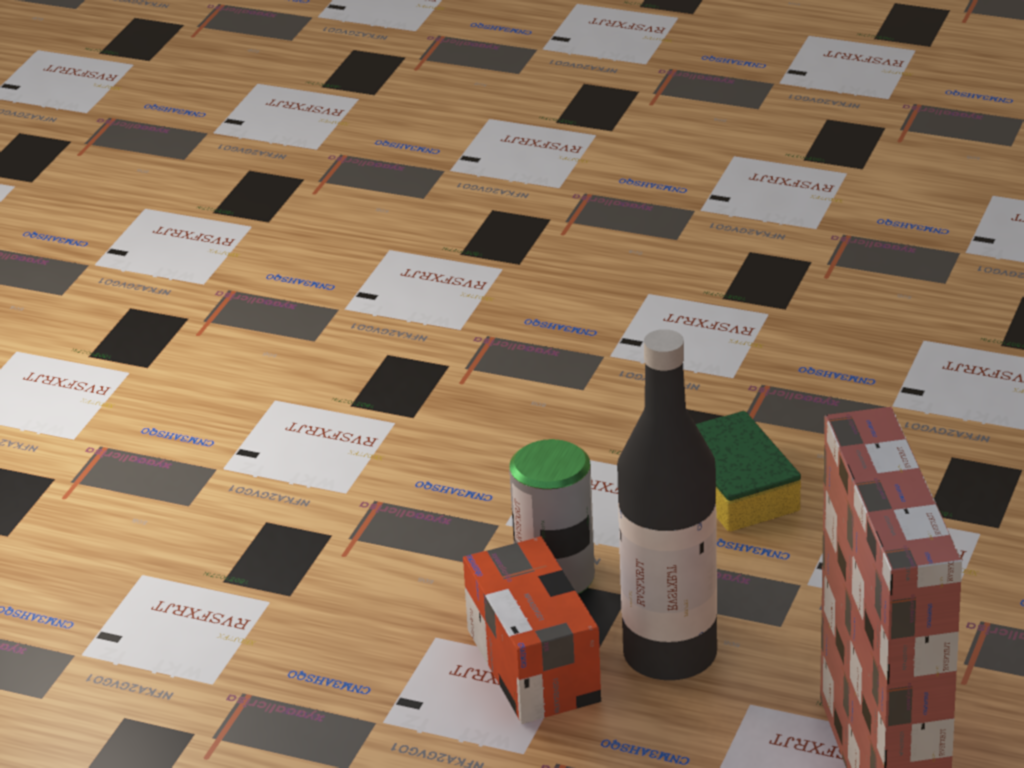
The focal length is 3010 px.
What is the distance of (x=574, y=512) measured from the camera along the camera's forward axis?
2.435m

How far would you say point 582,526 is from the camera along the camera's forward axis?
96.46 inches

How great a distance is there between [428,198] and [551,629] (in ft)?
2.597

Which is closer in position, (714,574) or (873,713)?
(873,713)

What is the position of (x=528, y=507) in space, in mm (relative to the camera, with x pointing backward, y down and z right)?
(-2433, 100, 13)

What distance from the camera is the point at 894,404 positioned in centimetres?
269.1

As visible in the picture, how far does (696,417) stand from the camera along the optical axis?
8.821ft

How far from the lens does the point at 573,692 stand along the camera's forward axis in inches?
92.92

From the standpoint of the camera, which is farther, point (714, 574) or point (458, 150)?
point (458, 150)

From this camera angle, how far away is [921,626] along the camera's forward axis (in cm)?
209.2

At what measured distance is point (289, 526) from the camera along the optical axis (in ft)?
8.477

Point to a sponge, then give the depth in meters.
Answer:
(749, 473), 2.551 meters

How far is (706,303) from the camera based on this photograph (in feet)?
9.316

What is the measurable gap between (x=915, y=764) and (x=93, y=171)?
4.182ft

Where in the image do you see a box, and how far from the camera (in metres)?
(886, 600), 2.084 metres

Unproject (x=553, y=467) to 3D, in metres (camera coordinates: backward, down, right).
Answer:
(-2.431, 0.067, 0.034)

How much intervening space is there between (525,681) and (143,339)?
2.199 feet

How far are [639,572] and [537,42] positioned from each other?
1072mm
